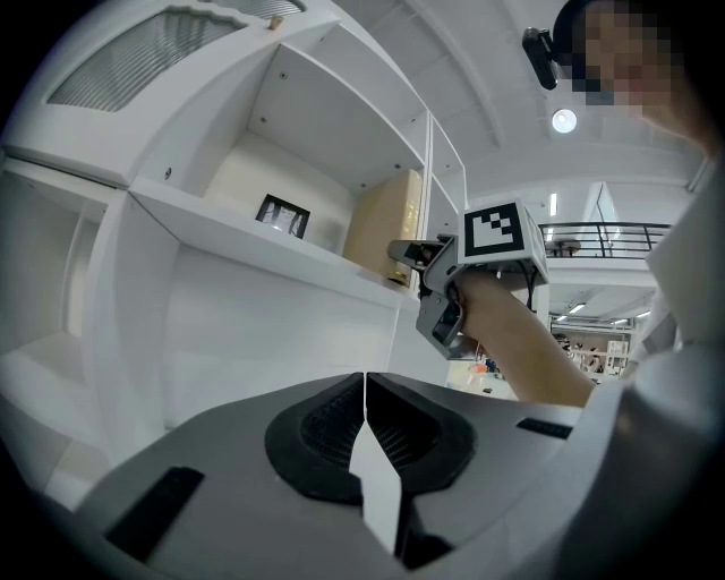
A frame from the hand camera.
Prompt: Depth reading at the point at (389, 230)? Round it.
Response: 29 centimetres.

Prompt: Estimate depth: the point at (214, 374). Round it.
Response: 27 centimetres.

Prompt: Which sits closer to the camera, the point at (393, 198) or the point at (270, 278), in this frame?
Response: The point at (393, 198).

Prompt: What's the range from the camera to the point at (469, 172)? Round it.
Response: 366 centimetres.

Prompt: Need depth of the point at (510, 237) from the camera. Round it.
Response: 11 centimetres.

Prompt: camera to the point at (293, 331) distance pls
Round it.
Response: 40 centimetres.

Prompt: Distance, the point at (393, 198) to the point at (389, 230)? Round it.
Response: 7 centimetres.

